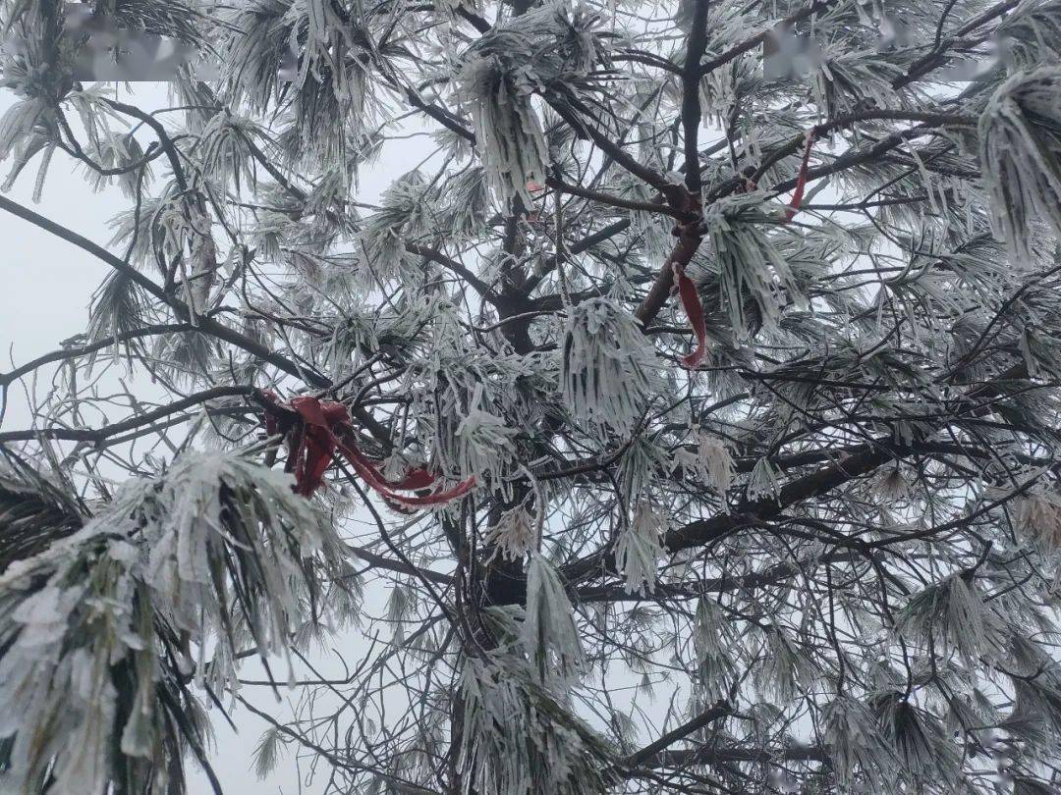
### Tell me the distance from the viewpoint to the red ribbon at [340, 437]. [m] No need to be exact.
Roughly 1.3 metres

